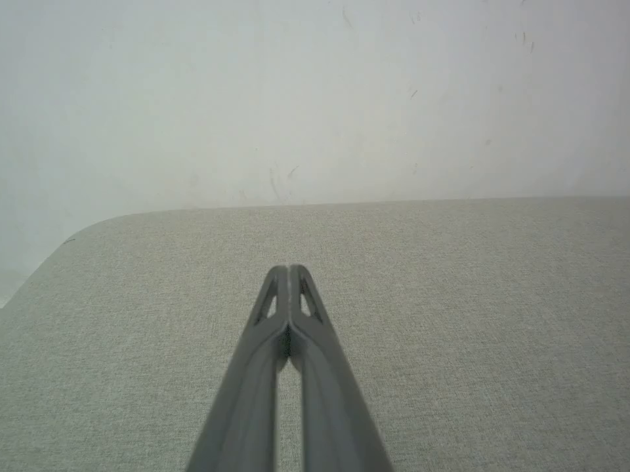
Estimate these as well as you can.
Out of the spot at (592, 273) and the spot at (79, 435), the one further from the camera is the spot at (592, 273).
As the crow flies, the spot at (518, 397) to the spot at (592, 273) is 18.7 centimeters.
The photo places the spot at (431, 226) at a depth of 40.2 centimeters.
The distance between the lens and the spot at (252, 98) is 52.7 centimeters.
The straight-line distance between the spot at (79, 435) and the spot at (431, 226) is 39.1 centimeters.
